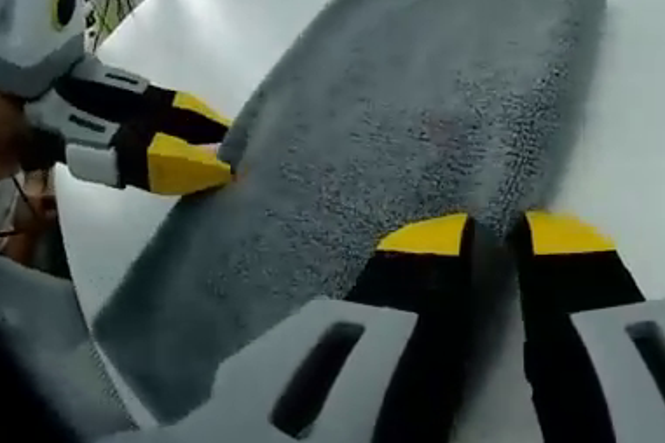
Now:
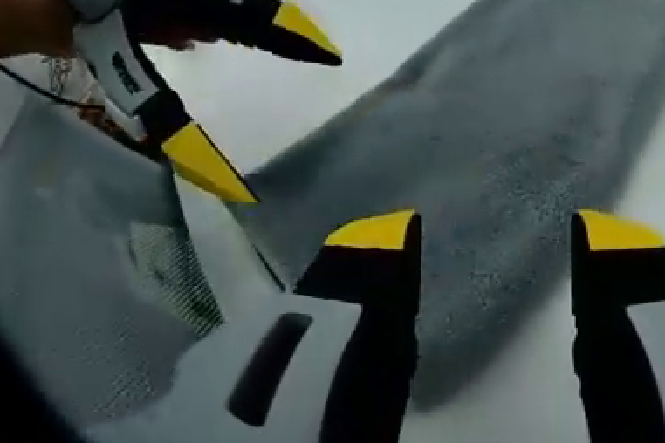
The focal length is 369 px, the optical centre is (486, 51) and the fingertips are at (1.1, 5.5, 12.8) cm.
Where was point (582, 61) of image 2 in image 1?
[460, 68]
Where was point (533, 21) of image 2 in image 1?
[381, 39]
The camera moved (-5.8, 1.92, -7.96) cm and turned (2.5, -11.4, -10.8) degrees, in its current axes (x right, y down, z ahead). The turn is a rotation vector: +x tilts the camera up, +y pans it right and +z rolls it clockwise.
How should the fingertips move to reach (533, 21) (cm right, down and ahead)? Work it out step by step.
Same point in image 1: (381, 39)
Lens distortion: small
Corrected for the turn = (381, 39) rotated by (-2.5, 11.4, 10.8) degrees = (459, 43)
Shift in x = 459 - 533 = -74 px
Pixels from centre = 459 - 486 = -27 px
Depth = (focal length * move right - pixels from centre * move ahead) / shift = (369 * (-5.8) - (-27) * (-7.96)) / (-74) = (-2140.2 - 214.92) / (-74) = -2355.12 / (-74) = 31.8 cm
Right of the camera = (x - centre x) * depth / focal length = (533 - 486) * 31.8 / 369 = 4.1 cm
Down from the camera = (y - centre y) * depth / focal length = (21 - 51) * 31.8 / 369 = -2.6 cm
From the fingertips = (right, down, depth) - fingertips = (4.1, -2.6, 31.8) - (1.1, 5.5, 12.8) = (3.0, -8.1, 19.0) cm
Would closing now pinch that exact spot? no
